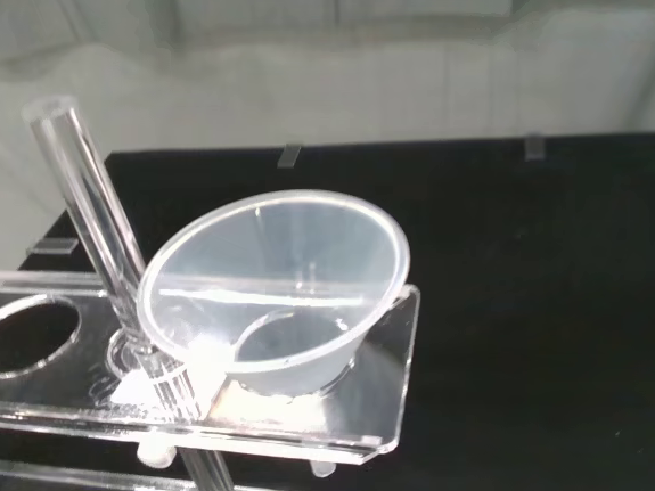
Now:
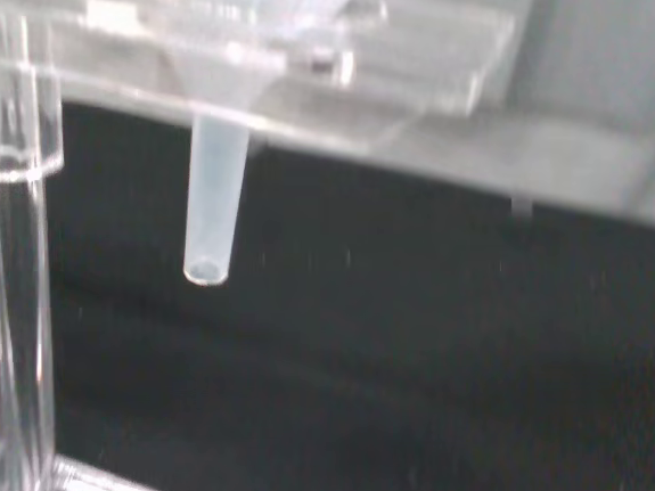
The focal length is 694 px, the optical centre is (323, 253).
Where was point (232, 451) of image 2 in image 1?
[339, 487]
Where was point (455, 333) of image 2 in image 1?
[486, 334]
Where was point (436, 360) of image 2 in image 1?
[474, 366]
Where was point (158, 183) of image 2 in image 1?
hidden
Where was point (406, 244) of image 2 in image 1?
[438, 245]
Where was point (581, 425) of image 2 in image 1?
[589, 400]
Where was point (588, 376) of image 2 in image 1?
[595, 349]
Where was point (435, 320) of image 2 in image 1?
[470, 325]
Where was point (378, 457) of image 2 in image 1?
[439, 467]
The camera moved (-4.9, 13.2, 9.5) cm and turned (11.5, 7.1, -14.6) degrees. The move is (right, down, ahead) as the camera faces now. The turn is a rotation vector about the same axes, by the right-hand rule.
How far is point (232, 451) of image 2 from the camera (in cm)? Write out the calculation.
Match in image 1: (339, 487)
Lens distortion: small
With the camera's turn undone = (339, 487) rotated by (-11.5, -7.1, 14.6) degrees = (166, 642)
Shift in y = 642 - 451 = 191 px
Pixels from centre = 642 - 253 = 389 px
Depth = (focal length * move down - pixels from centre * move ahead) / shift = (694 * 13.2 - 389 * 9.5) / 191 = (9160.8 - 3695.5) / 191 = 5465.3 / 191 = 28.6 cm
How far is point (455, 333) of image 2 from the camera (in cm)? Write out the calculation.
Match in image 1: (486, 334)
Lens distortion: small
With the camera's turn undone = (486, 334) rotated by (-11.5, -7.1, 14.6) degrees = (360, 506)
Shift in y = 506 - 333 = 173 px
Pixels from centre = 506 - 253 = 253 px
Depth = (focal length * move down - pixels from centre * move ahead) / shift = (694 * 13.2 - 253 * 9.5) / 173 = (9160.8 - 2403.5) / 173 = 6757.3 / 173 = 39.1 cm
